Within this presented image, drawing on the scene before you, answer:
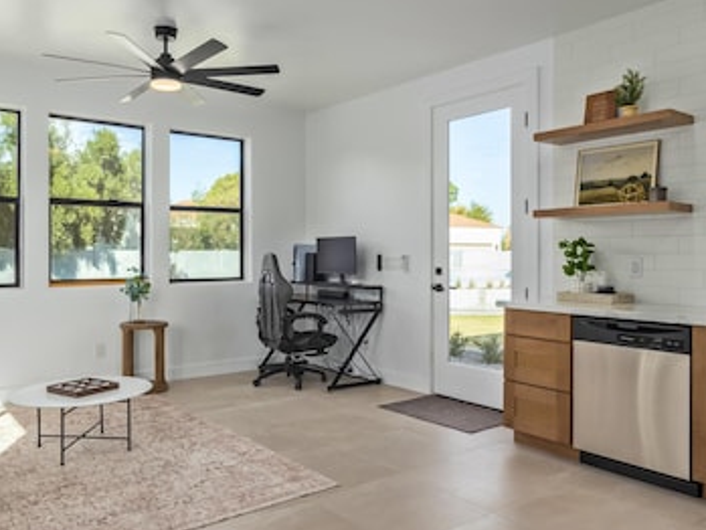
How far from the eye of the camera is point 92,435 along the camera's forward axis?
398 centimetres

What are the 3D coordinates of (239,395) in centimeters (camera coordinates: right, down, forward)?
(-95, 109, 519)

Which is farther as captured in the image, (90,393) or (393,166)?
(393,166)

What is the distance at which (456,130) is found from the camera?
5.12 metres

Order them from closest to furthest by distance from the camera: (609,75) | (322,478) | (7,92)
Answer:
1. (322,478)
2. (609,75)
3. (7,92)

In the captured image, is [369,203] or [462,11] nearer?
[462,11]

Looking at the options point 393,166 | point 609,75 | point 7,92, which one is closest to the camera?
point 609,75

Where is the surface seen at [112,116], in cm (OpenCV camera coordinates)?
(-213, -131, 537)

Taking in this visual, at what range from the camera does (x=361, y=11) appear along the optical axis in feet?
12.7

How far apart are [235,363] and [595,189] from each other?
3.74 metres

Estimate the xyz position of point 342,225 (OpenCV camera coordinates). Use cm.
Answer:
(-11, -40, 626)

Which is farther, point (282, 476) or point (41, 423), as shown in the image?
point (41, 423)

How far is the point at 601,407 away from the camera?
354cm

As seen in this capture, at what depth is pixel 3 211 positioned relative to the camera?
4.88 metres

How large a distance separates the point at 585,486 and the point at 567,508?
0.36 m

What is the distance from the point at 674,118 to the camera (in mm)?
3579

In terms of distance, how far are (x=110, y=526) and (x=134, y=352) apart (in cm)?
290

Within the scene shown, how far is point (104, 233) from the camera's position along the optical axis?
17.8 ft

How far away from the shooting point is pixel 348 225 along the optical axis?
6186 mm

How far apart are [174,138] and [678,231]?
426 cm

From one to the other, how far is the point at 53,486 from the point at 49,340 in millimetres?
2229

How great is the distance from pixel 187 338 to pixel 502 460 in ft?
10.8

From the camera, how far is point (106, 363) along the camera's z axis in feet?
17.6
